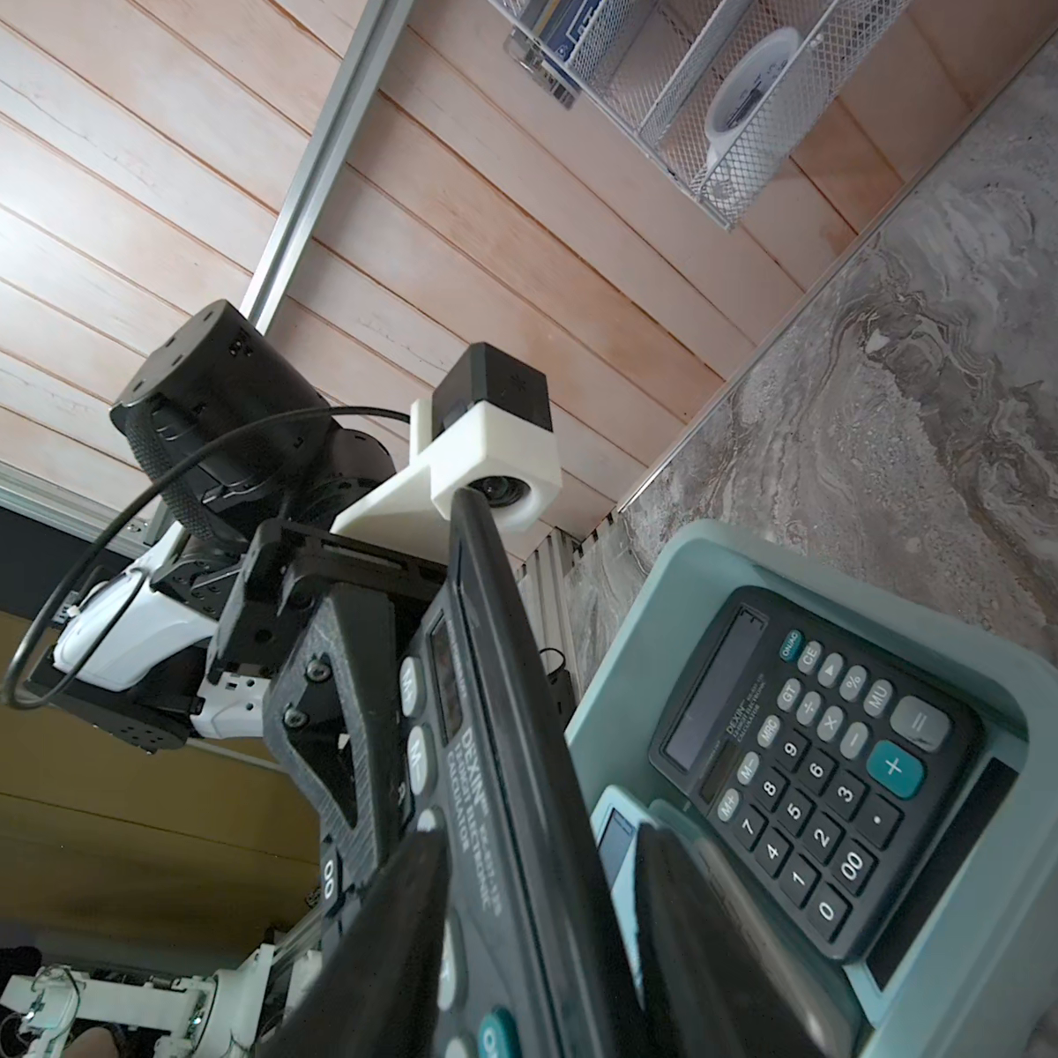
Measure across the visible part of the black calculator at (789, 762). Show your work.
Real size ≈ 14.7 cm
Opposite edges: (674, 693), (927, 845)
Size in the image = √((927 − 674)² + (845 − 693)²) = 295 px
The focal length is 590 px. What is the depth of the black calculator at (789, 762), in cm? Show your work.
Distance = focal length × real size / size in the image = 590 × 14.7 / 295 = 29.4 cm
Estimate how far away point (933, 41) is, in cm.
50.9
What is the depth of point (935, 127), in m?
0.541
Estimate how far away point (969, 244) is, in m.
0.441
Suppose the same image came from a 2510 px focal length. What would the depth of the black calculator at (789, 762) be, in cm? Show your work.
Distance = focal length × real size / size in the image = 2510 × 14.7 / 295 = 125.1 cm
